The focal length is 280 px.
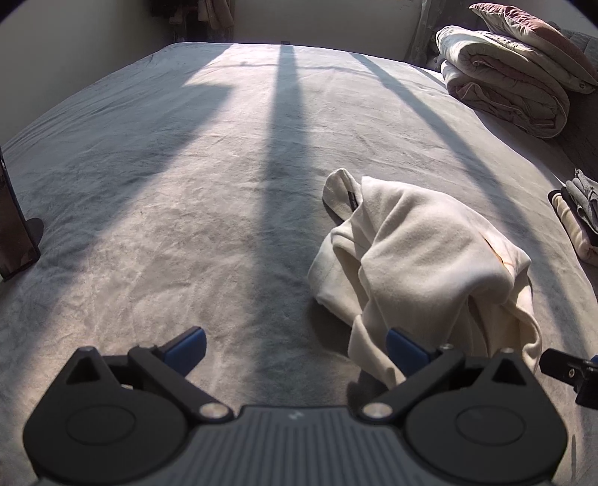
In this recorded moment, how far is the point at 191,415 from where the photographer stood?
0.059 meters

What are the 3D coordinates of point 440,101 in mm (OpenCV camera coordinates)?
(416, -461, 620)

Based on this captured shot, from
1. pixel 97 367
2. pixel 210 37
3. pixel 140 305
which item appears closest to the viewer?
pixel 97 367

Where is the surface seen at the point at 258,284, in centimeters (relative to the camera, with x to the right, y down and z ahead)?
(-2.9, 1.7, 22.2)

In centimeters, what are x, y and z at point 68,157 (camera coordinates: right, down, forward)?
(-41.5, -19.4, 35.7)

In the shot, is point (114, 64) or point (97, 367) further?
point (114, 64)

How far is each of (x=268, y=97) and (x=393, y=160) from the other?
0.305 meters

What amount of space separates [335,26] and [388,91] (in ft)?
5.718

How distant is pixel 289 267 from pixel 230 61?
2.998 ft

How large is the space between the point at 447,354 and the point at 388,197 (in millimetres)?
134

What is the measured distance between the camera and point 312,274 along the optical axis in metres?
0.214

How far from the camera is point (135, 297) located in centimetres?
20.4

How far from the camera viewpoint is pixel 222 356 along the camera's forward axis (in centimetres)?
18.4

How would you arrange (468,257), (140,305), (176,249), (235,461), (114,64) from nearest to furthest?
(235,461)
(468,257)
(140,305)
(176,249)
(114,64)

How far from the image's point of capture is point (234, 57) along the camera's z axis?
815 mm

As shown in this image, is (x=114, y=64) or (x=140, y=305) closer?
(x=140, y=305)

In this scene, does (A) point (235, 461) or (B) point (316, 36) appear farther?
(B) point (316, 36)

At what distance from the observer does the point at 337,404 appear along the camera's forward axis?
0.166m

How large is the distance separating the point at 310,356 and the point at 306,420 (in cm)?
13.4

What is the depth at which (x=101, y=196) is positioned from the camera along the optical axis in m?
0.284

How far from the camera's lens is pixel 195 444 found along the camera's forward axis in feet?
0.154

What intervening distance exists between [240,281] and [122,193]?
205 mm

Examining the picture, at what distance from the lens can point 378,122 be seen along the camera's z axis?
0.450 meters
